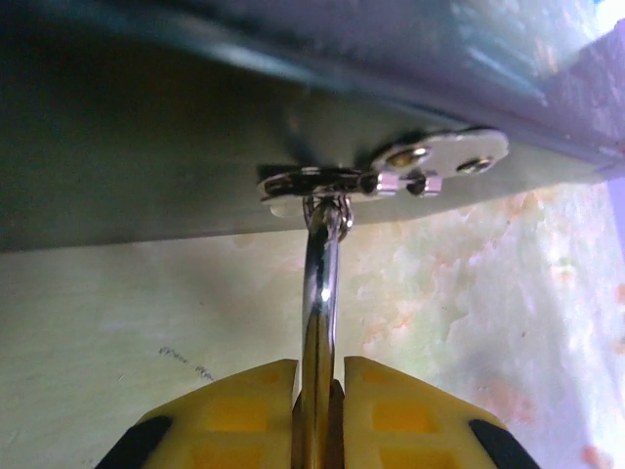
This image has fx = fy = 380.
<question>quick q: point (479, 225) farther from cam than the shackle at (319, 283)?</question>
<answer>Yes</answer>
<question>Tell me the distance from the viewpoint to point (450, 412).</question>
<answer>Approx. 65mm</answer>
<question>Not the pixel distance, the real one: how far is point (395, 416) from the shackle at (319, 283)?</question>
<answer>Approx. 28mm</answer>
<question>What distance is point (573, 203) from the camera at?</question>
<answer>Approx. 368mm</answer>
